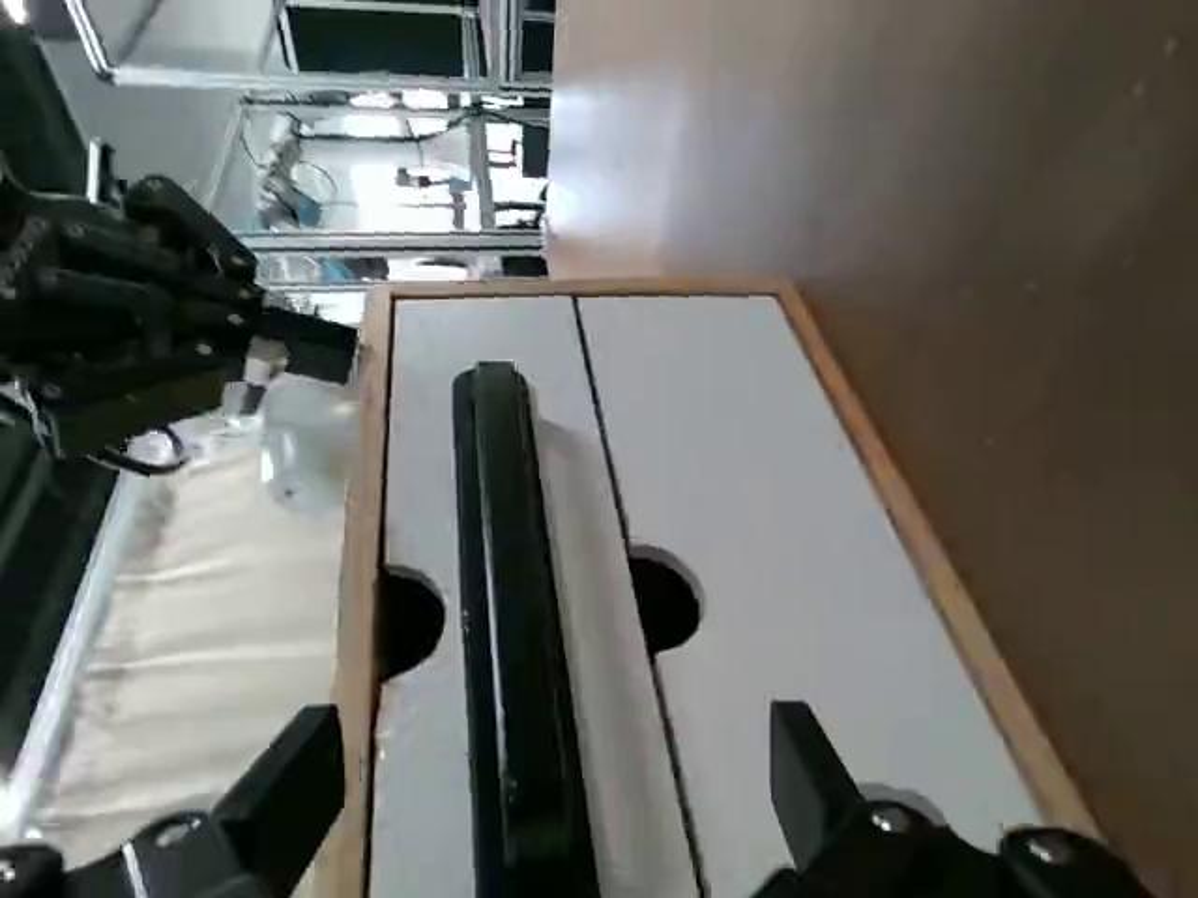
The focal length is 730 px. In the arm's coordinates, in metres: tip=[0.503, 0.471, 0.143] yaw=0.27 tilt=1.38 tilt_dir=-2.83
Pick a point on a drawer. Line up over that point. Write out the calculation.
Drawer: at (599, 620)
Going straight down, the gripper lands at: (1149, 643)
Error right in the picture ≈ -0.070 m
Error up in the picture ≈ -0.011 m (as if seen from straight overhead; perspective puts the point's pixel above the landing spot)
Picture right, in the arm's axes = (cos(yaw), sin(yaw)) = (cos(0.27), sin(0.27)) = (0.964, 0.267)
Picture up, in the arm's axes = (-sin(yaw), cos(yaw)) = (-0.267, 0.964)
Move = error right × picture right + error up × picture up = -0.070 × (0.964, 0.267) + (-0.011) × (-0.267, 0.964) = (-0.065, -0.029) m
Target = tip + move = (0.503, 0.471) + (-0.065, -0.029) = (0.438, 0.442) m
Distance to move = √((-0.065)² + (-0.029)²) = 0.071 m
Lined up before the move (within 0.02 m)? 0.071 ≥ 0.02, so no
